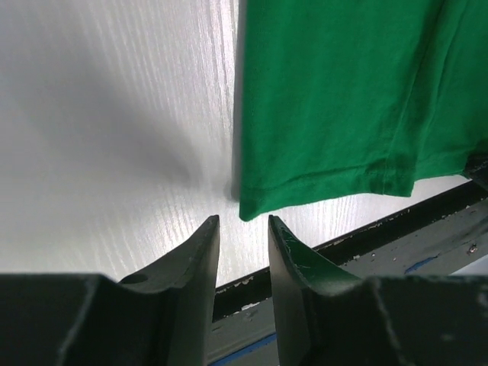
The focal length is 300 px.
Input: How far sideways must you move the gripper to be aligned with the green cloth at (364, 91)? Give it in meters. Roughly is fine.
Output: Right by 0.07 m
Input: Along the gripper's pointing direction, how far is the fingertip plane from the green cloth? Give it in meters. Roughly is fine.
Output: 0.06 m
